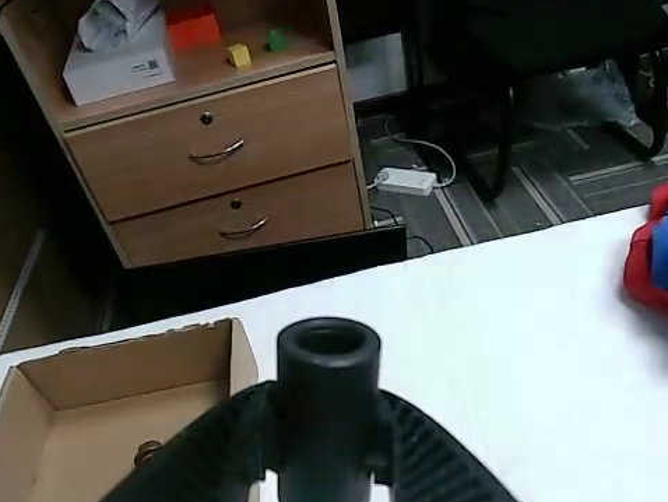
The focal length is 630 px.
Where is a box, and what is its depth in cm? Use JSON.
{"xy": [139, 65], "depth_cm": 111.8}
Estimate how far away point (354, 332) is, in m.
0.13
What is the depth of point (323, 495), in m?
0.13
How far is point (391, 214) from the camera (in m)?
1.76
